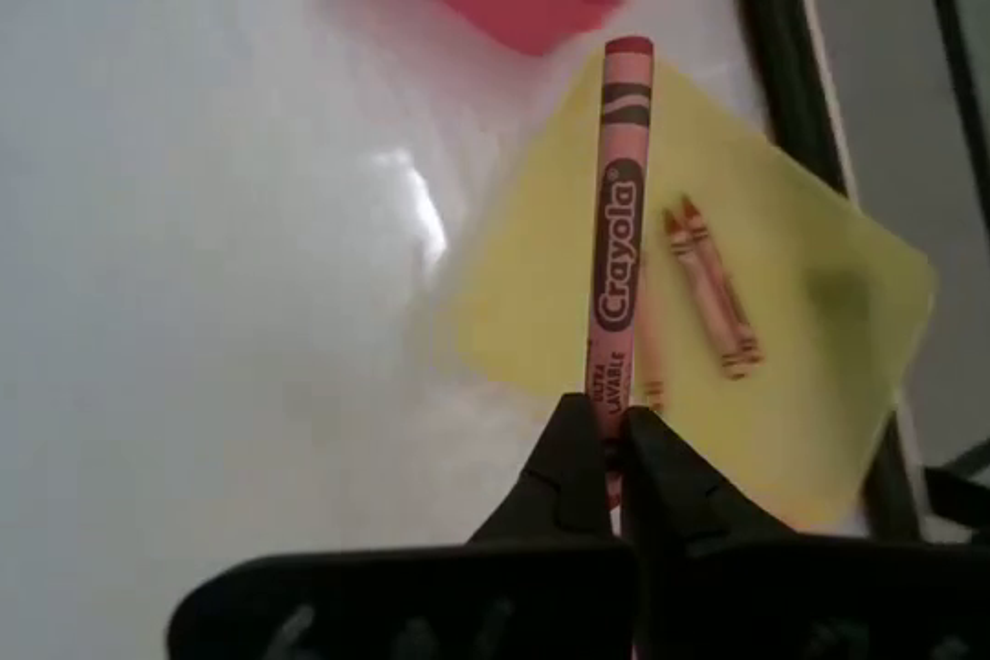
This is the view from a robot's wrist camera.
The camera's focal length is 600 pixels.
Prompt: Would `dist(the pink-red crayon at pixel (695, 220)) < dist(the salmon crayon at pixel (626, 112))` evaluate to true, with dist measured from the camera?
Response: No

Prompt: Pulled directly away from the camera, would the salmon crayon at pixel (626, 112) lead the way ahead of the pink-red crayon at pixel (695, 220)?
Response: No

